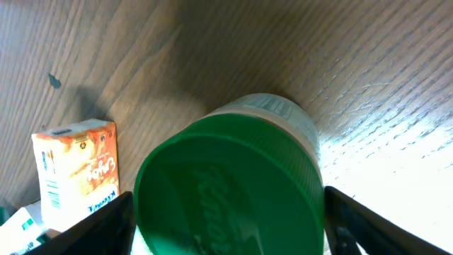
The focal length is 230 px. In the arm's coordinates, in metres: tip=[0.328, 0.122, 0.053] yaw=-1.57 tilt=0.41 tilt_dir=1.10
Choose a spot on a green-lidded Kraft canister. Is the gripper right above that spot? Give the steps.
Green-lidded Kraft canister: at (228, 195)
Going straight down, the gripper lands at: (223, 210)
Error right in the image ≈ 0.007 m
Error up in the image ≈ 0.016 m
Image right, in the arm's axes = (cos(yaw), sin(yaw)) = (cos(-1.57), sin(-1.57)) = (0.001, -1.000)
Image up, in the arm's axes = (-sin(yaw), cos(yaw)) = (1.000, 0.001)
Move = error right × image right + error up × image up = 0.007 × (0.001, -1.000) + 0.016 × (1.000, 0.001) = (0.016, -0.007) m
New position = tip + move = (0.328, 0.122) + (0.016, -0.007) = (0.344, 0.115) m
Distance to move = √(0.016² + (-0.007)²) = 0.017 m
Lined up (within 0.02 m)? 0.017 < 0.02, so yes
